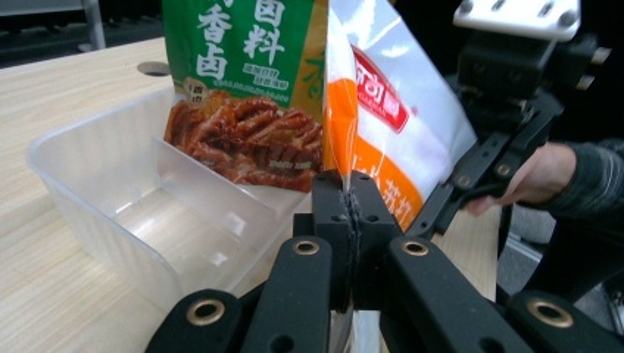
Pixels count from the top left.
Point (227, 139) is 6.4cm above the table.
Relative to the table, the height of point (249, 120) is 8.7cm.
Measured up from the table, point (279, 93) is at 11.6cm.
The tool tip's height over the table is 16.4cm.
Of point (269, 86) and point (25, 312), point (25, 312) is lower.
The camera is 23.9cm above the table.
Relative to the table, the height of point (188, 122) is 7.3cm.
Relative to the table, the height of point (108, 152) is 6.2cm.
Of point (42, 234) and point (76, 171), point (42, 234) is lower.
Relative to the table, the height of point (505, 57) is 20.4cm.
